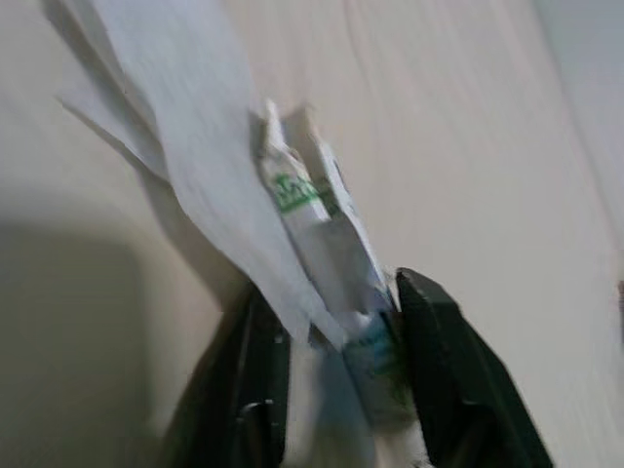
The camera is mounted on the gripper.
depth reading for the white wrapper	10 centimeters
